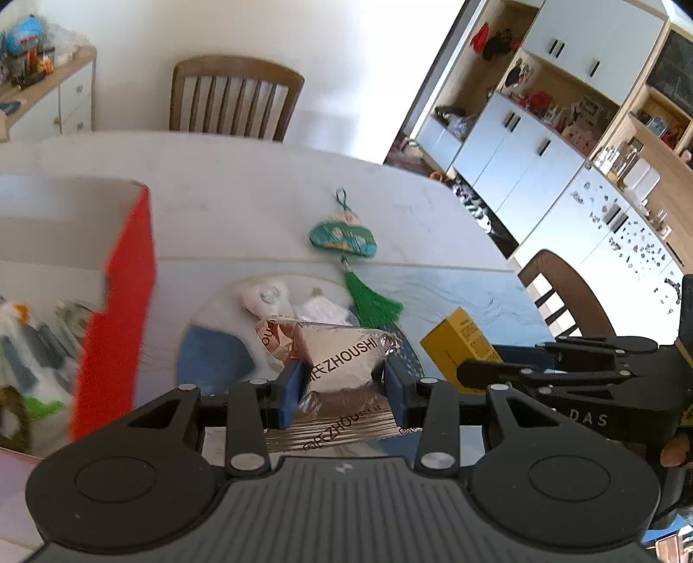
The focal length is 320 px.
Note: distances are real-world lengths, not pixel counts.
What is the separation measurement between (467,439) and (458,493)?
11.37 inches

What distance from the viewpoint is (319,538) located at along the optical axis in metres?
0.039

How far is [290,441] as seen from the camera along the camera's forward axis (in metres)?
0.125

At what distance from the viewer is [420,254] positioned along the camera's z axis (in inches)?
18.11

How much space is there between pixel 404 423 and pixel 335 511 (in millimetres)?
58

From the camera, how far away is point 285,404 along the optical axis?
99 millimetres

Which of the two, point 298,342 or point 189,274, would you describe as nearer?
point 298,342

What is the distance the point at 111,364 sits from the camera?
6.41 inches

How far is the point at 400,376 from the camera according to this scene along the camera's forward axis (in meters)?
0.114

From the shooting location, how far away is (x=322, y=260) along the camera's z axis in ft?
1.235

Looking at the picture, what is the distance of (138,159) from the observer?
380 mm

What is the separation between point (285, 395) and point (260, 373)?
0.167m

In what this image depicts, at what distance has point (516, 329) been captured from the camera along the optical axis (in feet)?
1.450

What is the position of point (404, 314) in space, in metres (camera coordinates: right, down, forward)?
(0.069, 0.028, 0.371)

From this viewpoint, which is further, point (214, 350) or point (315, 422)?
point (214, 350)

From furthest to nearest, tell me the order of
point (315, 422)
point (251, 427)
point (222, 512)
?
1. point (315, 422)
2. point (251, 427)
3. point (222, 512)

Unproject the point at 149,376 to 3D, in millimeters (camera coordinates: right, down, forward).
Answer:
(-160, 70, 224)

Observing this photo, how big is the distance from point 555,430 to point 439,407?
34mm

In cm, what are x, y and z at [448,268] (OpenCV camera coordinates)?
(15.3, -3.2, 46.6)

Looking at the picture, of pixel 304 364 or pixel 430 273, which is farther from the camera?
pixel 430 273

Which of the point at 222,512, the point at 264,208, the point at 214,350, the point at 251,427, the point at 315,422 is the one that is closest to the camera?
the point at 222,512

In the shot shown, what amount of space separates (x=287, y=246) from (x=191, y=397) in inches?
11.75

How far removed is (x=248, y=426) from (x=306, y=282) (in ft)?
0.903
